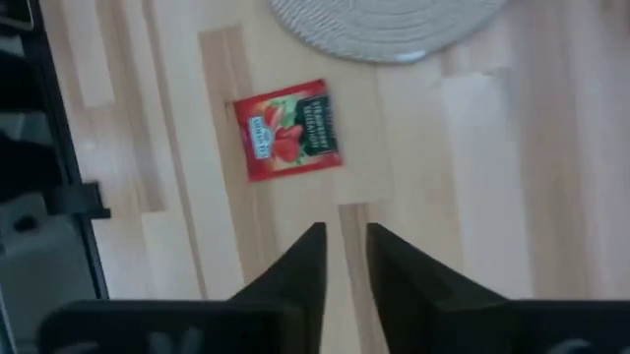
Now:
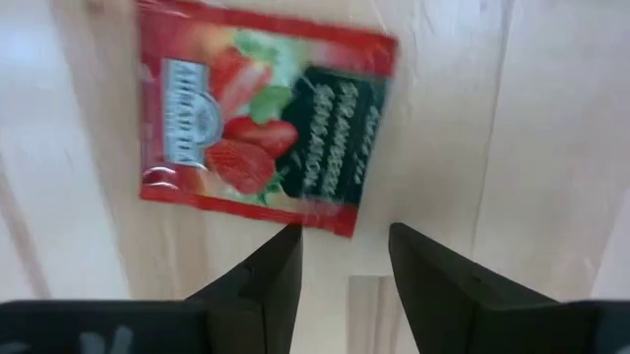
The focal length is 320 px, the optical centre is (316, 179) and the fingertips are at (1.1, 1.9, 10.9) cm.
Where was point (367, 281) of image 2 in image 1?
[347, 206]
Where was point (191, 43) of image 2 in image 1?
[255, 110]
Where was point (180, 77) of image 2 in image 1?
[254, 123]
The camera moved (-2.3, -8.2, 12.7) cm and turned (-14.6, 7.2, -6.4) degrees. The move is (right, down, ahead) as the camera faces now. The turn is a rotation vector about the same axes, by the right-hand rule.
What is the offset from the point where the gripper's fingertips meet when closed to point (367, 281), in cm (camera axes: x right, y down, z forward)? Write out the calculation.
Same point in image 1: (347, 206)
Lens distortion: small
Corrected for the turn = (347, 206) rotated by (14.6, -7.2, 6.4) degrees = (308, 125)
Disparity in y = 125 - 281 = -156 px
Pixels from centre = 125 - 179 = -54 px
Depth = (focal length · move down - pixels from centre · move ahead) / disparity = (320 · (-8.2) - (-54) · 12.7) / (-156) = (-2624 - (-685.8)) / (-156) = -1938.2 / (-156) = 12.4 cm
Right of the camera = (x - centre x) · depth / focal length = (367 - 316) · 12.4 / 320 = 2.0 cm
Down from the camera = (y - centre y) · depth / focal length = (281 - 179) · 12.4 / 320 = 4.0 cm
From the fingertips = (right, down, depth) - fingertips = (2.0, 4.0, 12.4) - (1.1, 1.9, 10.9) = (0.9, 2.1, 1.5) cm
Between the fingers? no
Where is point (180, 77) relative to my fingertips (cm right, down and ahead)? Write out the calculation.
Same point in image 1: (254, 123)
Lens distortion: small
Corrected for the turn = (254, 123) rotated by (14.6, -7.2, 6.4) degrees = (216, 19)
Disparity in y = 19 - 77 = -58 px
Pixels from centre = 19 - 179 = -160 px
Depth = (focal length · move down - pixels from centre · move ahead) / disparity = (320 · (-8.2) - (-160) · 12.7) / (-58) = (-2624 - (-2032)) / (-58) = -592 / (-58) = 10.2 cm
Right of the camera = (x - centre x) · depth / focal length = (180 - 316) · 10.2 / 320 = -4.3 cm
Down from the camera = (y - centre y) · depth / focal length = (77 - 179) · 10.2 / 320 = -3.3 cm
From the fingertips = (right, down, depth) - fingertips = (-4.3, -3.3, 10.2) - (1.1, 1.9, 10.9) = (-5.4, -5.2, -0.7) cm
Between the fingers? no
